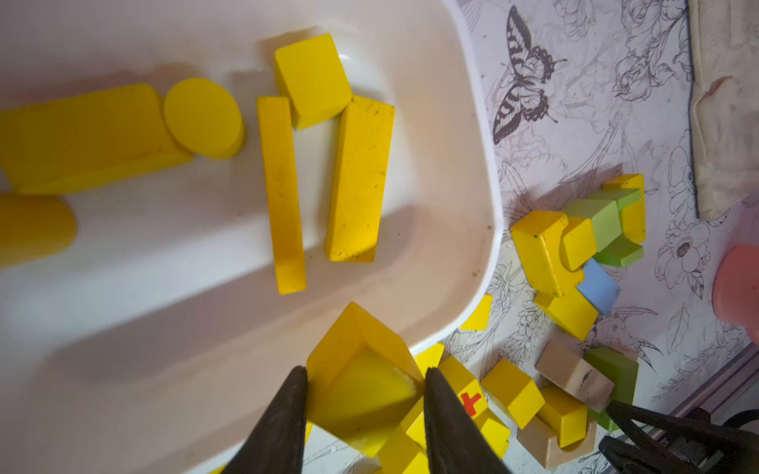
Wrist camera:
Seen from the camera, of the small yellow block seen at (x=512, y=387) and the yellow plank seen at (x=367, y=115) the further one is the small yellow block.
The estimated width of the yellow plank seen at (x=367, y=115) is 3 cm.
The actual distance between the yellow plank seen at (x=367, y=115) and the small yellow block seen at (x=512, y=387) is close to 22 cm.
